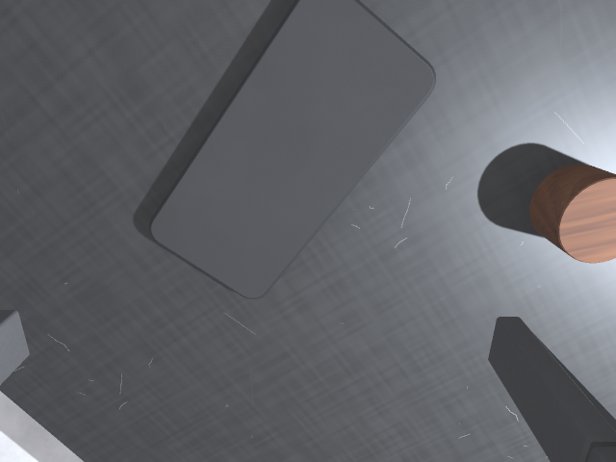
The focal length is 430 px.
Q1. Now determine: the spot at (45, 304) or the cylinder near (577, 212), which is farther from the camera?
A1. The spot at (45, 304).

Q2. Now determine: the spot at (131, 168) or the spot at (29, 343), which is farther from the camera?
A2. The spot at (29, 343).

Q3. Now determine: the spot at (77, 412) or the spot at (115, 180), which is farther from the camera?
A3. The spot at (77, 412).

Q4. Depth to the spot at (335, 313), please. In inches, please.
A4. Roughly 10in.

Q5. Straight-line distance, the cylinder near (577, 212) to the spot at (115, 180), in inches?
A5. Roughly 9in.

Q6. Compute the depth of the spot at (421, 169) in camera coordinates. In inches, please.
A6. Roughly 9in.

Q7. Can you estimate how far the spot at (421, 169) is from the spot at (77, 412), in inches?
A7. Roughly 11in.

